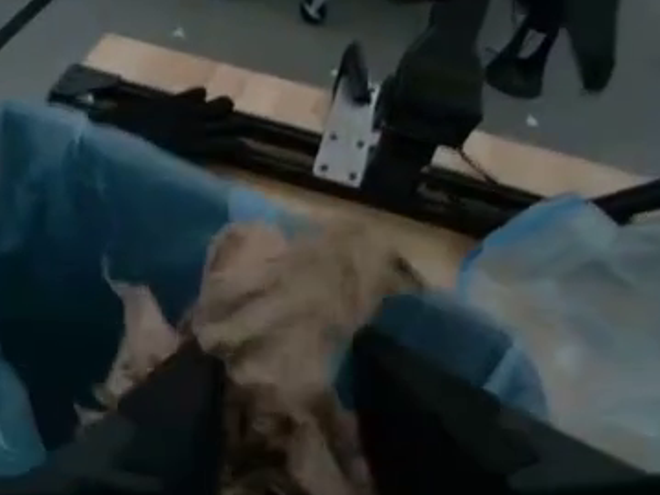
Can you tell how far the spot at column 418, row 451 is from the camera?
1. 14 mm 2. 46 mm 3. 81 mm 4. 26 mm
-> 3.
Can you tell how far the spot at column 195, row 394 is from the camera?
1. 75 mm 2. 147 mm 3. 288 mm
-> 1.
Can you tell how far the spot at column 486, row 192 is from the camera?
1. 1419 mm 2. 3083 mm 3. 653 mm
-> 3.
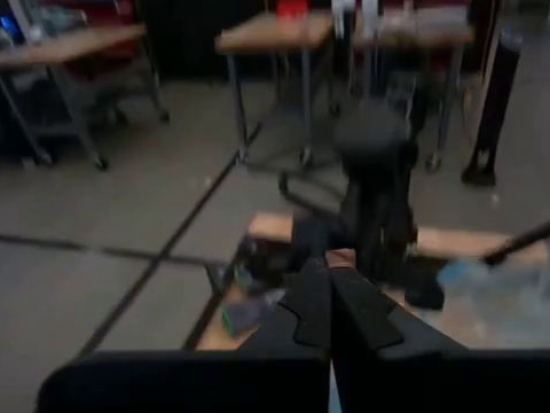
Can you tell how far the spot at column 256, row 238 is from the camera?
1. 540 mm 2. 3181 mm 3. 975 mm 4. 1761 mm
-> 3.
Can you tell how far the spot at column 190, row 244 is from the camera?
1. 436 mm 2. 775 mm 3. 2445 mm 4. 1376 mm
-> 3.
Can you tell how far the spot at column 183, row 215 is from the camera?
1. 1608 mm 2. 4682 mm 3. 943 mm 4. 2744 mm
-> 4.
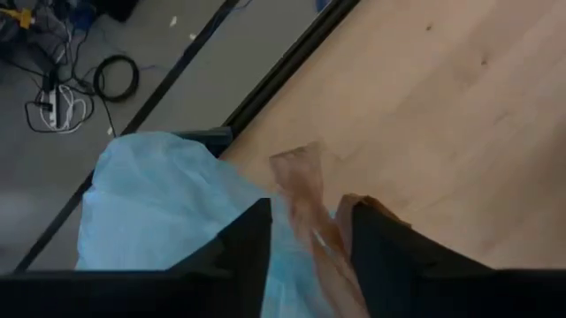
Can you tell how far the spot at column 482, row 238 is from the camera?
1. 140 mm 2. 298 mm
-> 2.
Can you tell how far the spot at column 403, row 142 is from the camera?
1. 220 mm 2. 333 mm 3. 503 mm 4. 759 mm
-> 2.
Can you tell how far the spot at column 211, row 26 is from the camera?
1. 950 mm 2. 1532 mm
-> 2.
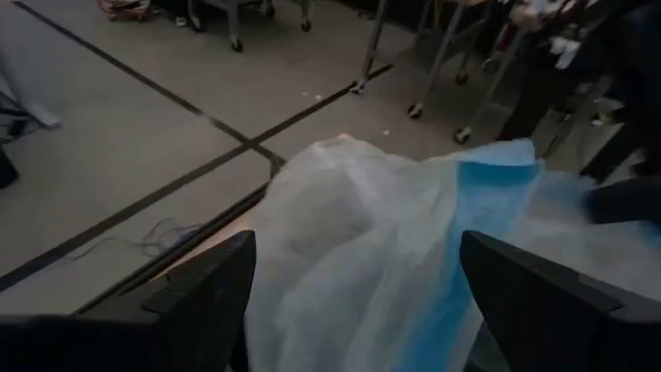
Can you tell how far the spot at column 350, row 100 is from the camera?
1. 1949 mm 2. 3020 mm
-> 2.
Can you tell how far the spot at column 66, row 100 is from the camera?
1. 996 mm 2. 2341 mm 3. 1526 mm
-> 2.
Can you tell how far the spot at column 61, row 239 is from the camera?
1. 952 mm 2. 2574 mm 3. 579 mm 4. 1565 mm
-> 4.
